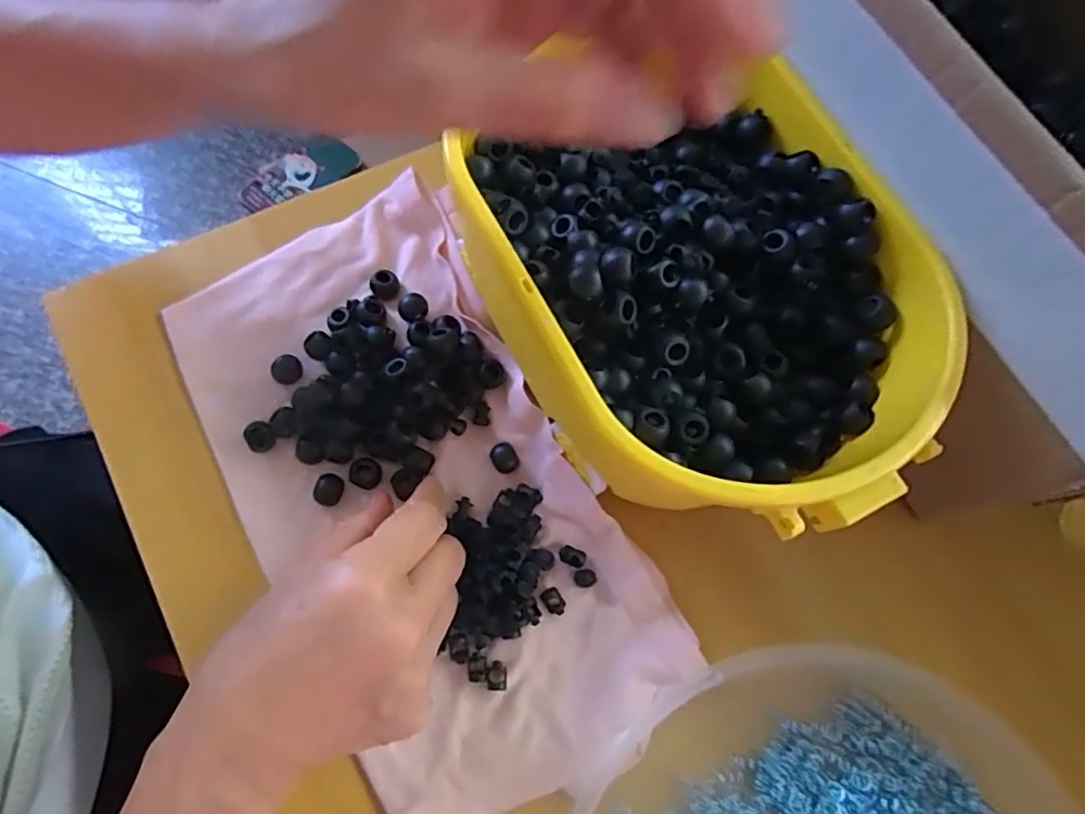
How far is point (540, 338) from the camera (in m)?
0.239
